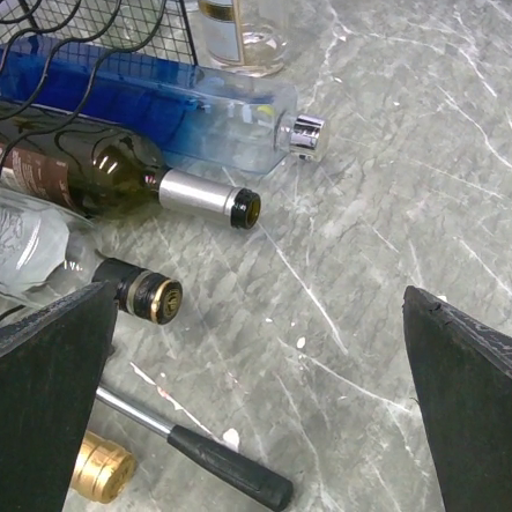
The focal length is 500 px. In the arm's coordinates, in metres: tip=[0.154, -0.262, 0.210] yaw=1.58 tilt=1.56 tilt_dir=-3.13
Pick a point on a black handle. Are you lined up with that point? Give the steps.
Black handle: at (234, 468)
Going straight down, the gripper lands at: (276, 466)
Error right in the picture ≈ -0.025 m
Error up in the picture ≈ -0.004 m
Picture right, in the arm's axes = (cos(yaw), sin(yaw)) = (cos(1.58), sin(1.58)) = (-0.009, 1.000)
Picture up, in the arm's axes = (-sin(yaw), cos(yaw)) = (-1.000, -0.009)
Move = error right * picture right + error up * picture up = -0.025 * (-0.009, 1.000) + (-0.004) * (-1.000, -0.009) = (0.004, -0.025) m
New position = tip + move = (0.154, -0.262) + (0.004, -0.025) = (0.158, -0.287) m
Length of the move = sqrt(0.004^2 + (-0.025)^2) = 0.025 m
Lined up (within 0.02 m)? 0.025 >= 0.02, so no
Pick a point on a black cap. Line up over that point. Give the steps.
Black cap: at (247, 202)
Going straight down, the gripper lands at: (276, 466)
Error right in the picture ≈ -0.020 m
Error up in the picture ≈ 0.151 m
Picture right, in the arm's axes = (cos(yaw), sin(yaw)) = (cos(1.58), sin(1.58)) = (-0.009, 1.000)
Picture up, in the arm's axes = (-sin(yaw), cos(yaw)) = (-1.000, -0.009)
Move = error right * picture right + error up * picture up = -0.020 * (-0.009, 1.000) + 0.151 * (-1.000, -0.009) = (-0.151, -0.021) m
New position = tip + move = (0.154, -0.262) + (-0.151, -0.021) = (0.003, -0.283) m
Length of the move = sqrt((-0.151)^2 + (-0.021)^2) = 0.152 m
Lined up before the move (within 0.02 m)? 0.152 >= 0.02, so no
